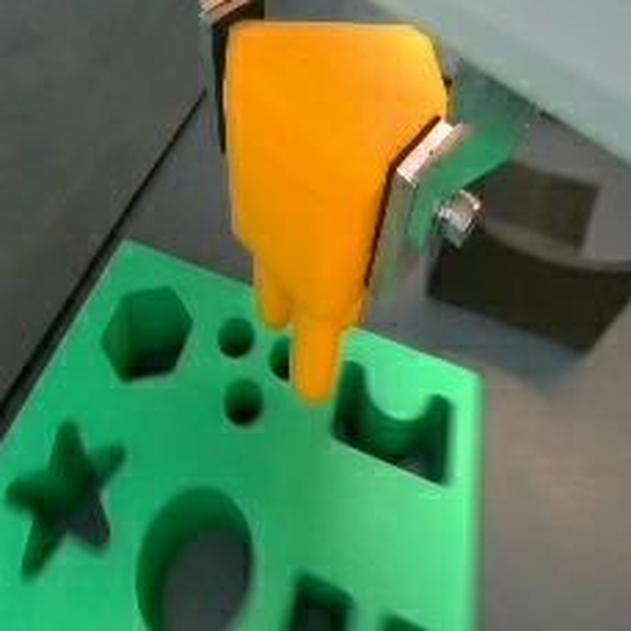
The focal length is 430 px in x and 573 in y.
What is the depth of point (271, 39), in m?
0.134
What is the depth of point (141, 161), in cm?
38.0
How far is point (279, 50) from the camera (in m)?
0.133
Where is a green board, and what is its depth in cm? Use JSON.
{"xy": [166, 414], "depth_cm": 22.8}
